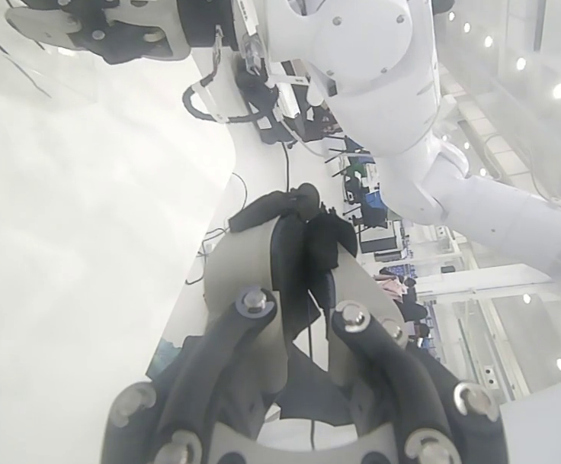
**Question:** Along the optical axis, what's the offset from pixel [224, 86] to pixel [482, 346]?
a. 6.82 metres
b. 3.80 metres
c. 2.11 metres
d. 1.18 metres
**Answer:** c

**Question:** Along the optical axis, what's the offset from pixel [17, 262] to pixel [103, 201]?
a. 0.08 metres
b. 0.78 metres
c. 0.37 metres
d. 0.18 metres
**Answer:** a

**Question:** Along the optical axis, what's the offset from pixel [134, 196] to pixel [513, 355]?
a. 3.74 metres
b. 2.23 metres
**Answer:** a

